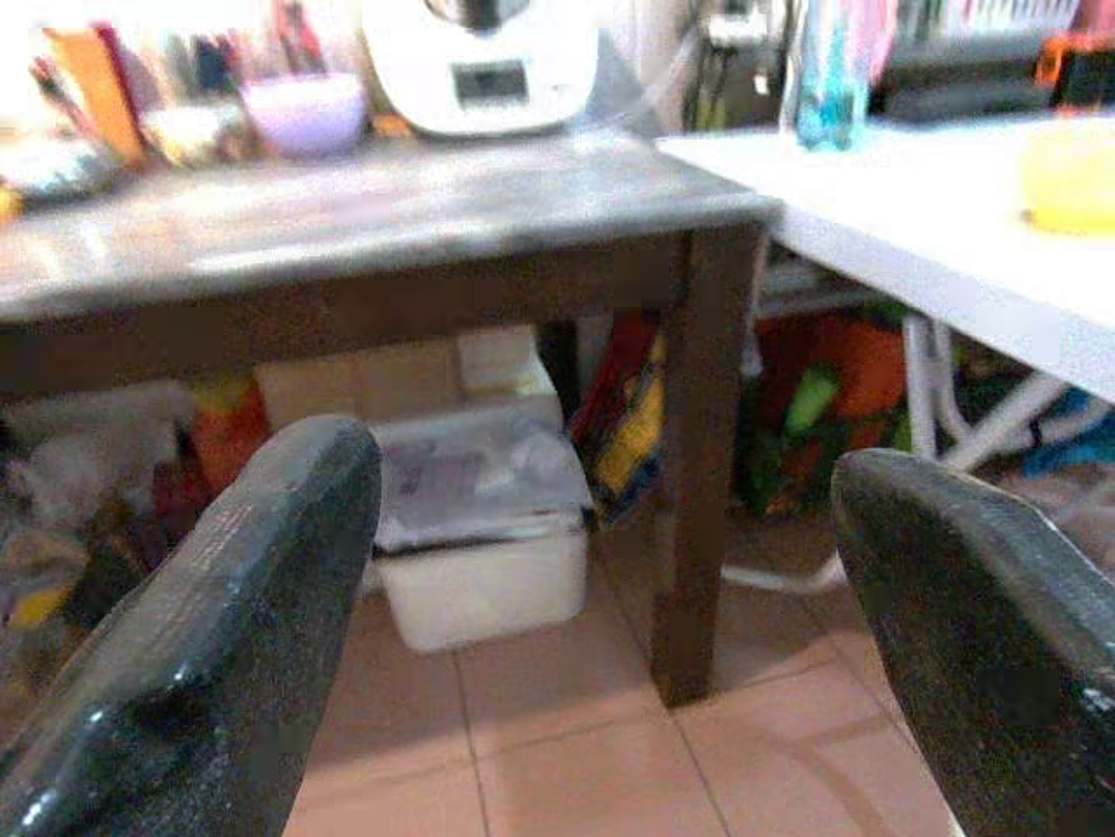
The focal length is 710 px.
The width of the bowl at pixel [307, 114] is 12.5cm.
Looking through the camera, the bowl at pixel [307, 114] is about 80.1cm away.
